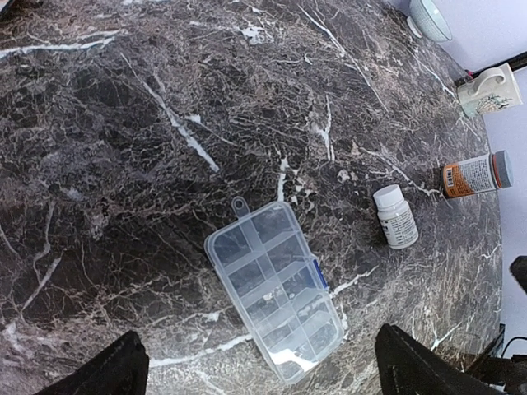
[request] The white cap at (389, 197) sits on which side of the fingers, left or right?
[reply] right
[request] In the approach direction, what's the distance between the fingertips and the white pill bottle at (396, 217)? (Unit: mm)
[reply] 155 mm
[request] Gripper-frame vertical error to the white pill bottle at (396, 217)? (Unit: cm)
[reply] down 2.9 cm
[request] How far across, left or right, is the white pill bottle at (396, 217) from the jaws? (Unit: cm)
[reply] right 12.9 cm
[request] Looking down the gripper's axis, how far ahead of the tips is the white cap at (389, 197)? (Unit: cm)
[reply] 16.4 cm
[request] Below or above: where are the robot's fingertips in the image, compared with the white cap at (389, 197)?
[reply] below
